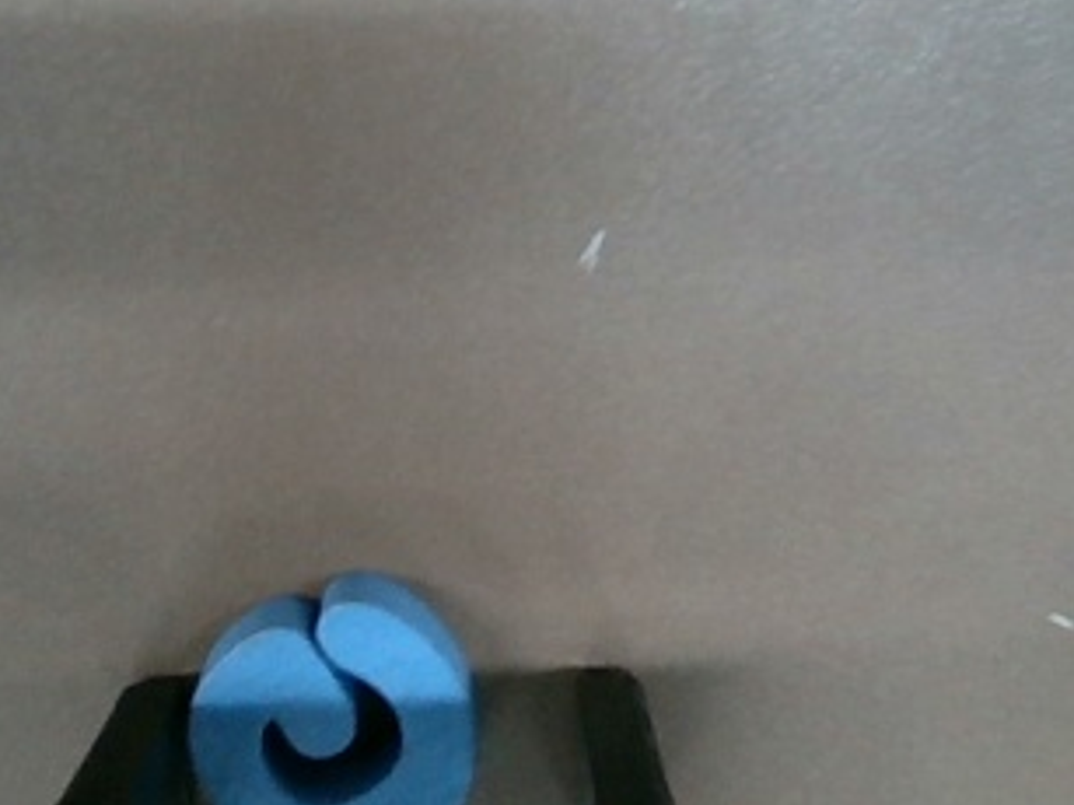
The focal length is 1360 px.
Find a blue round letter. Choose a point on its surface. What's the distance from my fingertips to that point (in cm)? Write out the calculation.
Where the fingertips would meet: pixel (384, 747), depth: about 16.4 cm
Blue round letter: pixel (334, 722), depth: about 14.4 cm
Forward = object depth - fingertip depth = 14.4 - 16.4 = -2.0 cm
Right of the fingertips: about -0.4 cm
Down from the fingertips: about -1.0 cm
Straight-line distance = sqrt(forward^2 + right^2 + down^2) = sqrt((-2.0)^2 + (-0.4)^2 + (-1.0)^2) = 2.3 cm
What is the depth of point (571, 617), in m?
0.15
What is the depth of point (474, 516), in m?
0.15
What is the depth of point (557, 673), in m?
0.15
